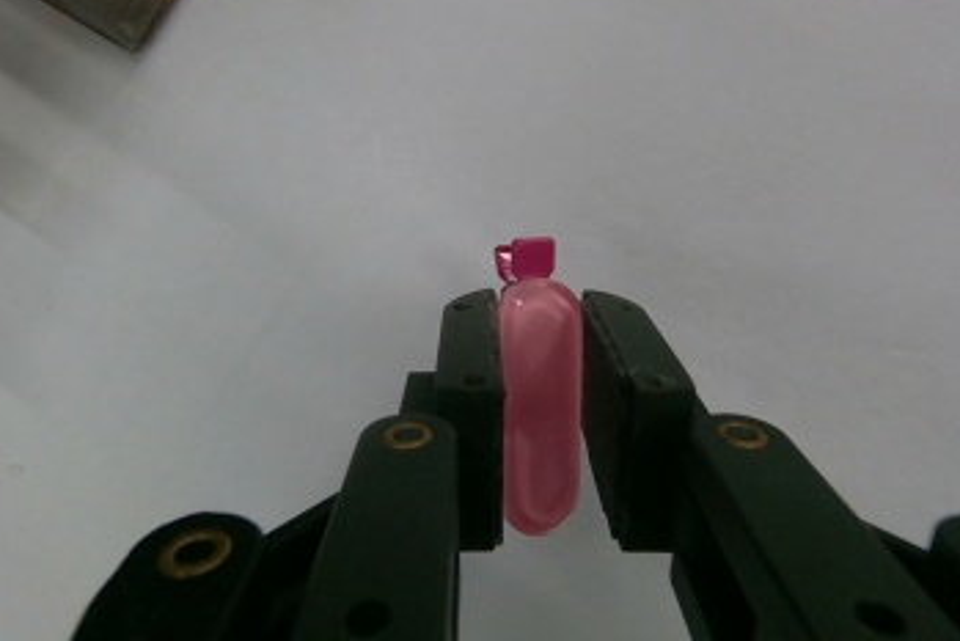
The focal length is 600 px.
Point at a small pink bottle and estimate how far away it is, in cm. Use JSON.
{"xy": [537, 312], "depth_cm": 9.4}
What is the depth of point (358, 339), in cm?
14.7
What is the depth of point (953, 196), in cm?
13.4
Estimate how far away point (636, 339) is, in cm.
8.6
